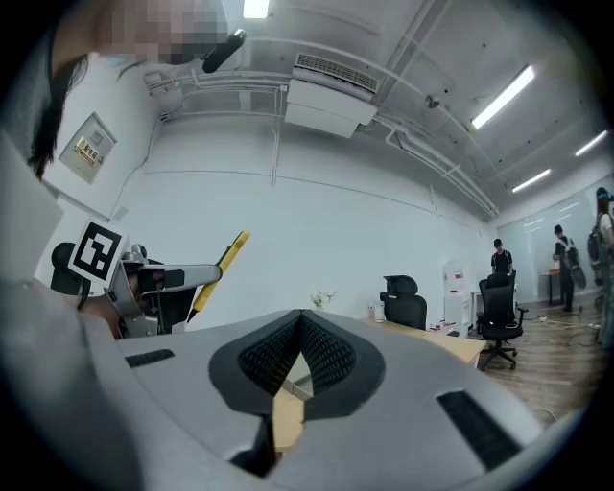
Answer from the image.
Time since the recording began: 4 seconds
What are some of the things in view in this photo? Gripper jaws, a yellow tool, office chairs, a desk, people, ceiling lights
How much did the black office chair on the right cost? I can't tell the chair's price from the photo.
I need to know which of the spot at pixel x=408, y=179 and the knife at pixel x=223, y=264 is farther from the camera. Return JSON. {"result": "spot at pixel x=408, y=179"}
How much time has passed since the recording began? 4 seconds have passed since the recording began.
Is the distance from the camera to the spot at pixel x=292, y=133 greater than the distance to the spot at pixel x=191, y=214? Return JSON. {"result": true}
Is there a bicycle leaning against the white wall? No, there is no bicycle against the wall.
